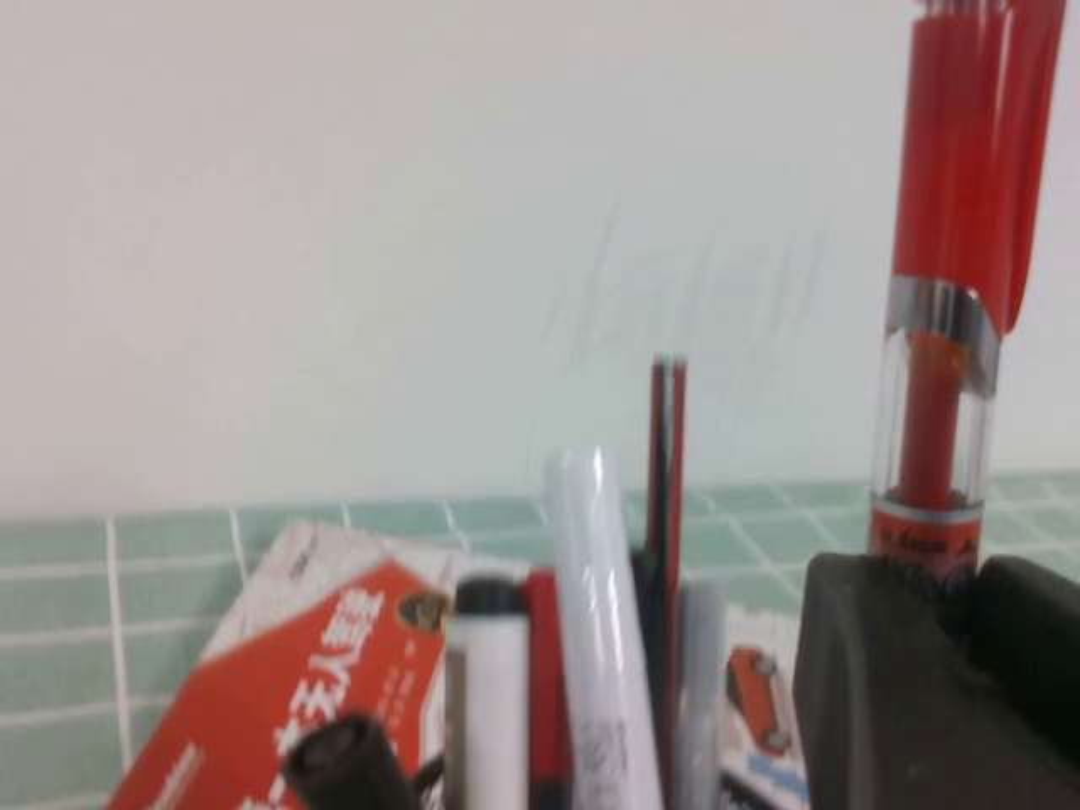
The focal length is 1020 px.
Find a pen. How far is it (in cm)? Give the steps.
Position in the image: (984, 54)
Edge pixels: (890, 285), (1020, 303)
Size in the image = √((1020 − 890)² + (303 − 285)²) = 131 px
Actual size ≈ 1.3 cm
Distance = focal length × actual size / size in the image = 1020 × 1.3 / 131 = 10.1 cm
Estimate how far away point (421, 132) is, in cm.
39.9
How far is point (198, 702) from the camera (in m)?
0.323
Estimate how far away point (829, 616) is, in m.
0.104
